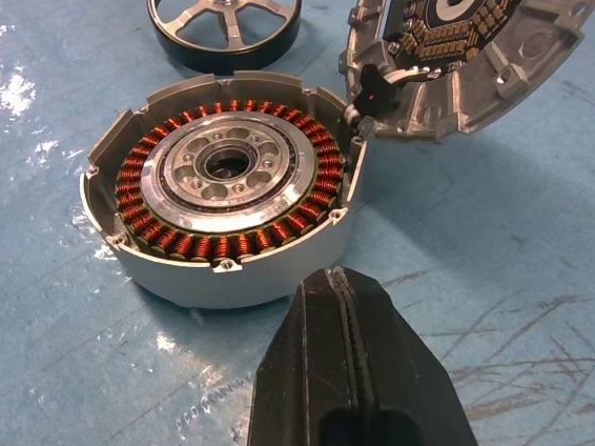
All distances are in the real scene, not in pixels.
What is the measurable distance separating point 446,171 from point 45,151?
18.6cm

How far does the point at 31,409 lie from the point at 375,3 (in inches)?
7.15

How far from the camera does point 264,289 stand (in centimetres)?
12.6

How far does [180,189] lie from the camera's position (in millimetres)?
138

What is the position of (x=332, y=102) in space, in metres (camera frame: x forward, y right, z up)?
(0.162, 0.014, 0.046)

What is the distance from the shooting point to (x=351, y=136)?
0.494ft

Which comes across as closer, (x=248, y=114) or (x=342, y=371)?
(x=342, y=371)

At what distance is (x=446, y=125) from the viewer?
116 mm

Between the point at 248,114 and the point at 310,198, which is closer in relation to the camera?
the point at 310,198

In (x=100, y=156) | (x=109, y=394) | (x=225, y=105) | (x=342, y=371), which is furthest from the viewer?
(x=225, y=105)

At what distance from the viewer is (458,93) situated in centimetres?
11.7

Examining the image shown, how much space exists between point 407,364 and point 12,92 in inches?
10.33

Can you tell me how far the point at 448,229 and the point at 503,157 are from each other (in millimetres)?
51

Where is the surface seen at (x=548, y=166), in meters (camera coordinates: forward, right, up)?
(0.179, 0.107, 0.024)

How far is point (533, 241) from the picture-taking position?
155mm

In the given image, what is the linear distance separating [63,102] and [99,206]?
0.120 metres

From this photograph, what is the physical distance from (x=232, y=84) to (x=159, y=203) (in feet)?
0.217

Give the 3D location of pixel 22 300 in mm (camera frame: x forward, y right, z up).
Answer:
(146, -100, -28)

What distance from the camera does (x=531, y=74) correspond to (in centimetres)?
10.0

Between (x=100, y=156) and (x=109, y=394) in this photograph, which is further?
(x=100, y=156)

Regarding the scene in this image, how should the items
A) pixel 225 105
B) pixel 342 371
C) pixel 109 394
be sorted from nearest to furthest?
pixel 342 371
pixel 109 394
pixel 225 105

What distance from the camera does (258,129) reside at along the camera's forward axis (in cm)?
15.7

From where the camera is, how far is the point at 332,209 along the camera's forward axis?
13.8 centimetres
